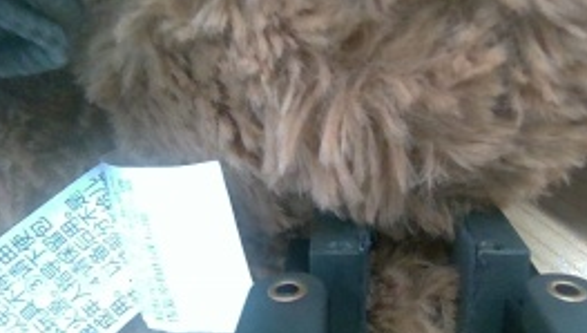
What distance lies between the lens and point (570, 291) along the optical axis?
68 mm

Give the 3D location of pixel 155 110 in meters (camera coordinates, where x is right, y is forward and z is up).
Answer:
(-0.024, 0.091, 0.010)

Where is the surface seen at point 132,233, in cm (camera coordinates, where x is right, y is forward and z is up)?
(-3.0, 9.7, -1.3)

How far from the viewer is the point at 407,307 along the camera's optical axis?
0.276 feet

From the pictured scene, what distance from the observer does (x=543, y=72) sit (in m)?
0.070

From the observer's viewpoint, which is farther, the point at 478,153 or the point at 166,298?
the point at 166,298

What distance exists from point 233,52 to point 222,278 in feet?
0.141

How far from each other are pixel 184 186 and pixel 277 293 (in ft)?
0.103

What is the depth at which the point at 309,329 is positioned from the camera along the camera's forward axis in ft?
0.204

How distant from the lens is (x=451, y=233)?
0.085 meters

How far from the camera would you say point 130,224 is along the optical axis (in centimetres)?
9.7

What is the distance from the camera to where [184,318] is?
9.9cm

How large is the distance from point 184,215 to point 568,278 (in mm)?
68

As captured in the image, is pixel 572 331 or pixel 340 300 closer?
pixel 572 331

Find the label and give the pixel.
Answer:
[74, 262]

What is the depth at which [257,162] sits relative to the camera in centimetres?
8.7

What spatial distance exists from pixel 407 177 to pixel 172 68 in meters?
0.043
